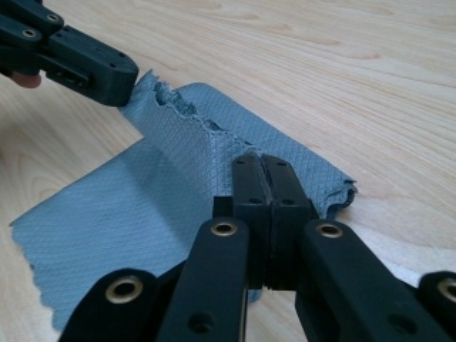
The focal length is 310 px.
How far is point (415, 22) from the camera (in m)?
0.238
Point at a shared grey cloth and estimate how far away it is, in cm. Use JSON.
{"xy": [121, 221], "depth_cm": 16.8}
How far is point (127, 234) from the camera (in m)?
0.163
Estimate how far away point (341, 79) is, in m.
0.210
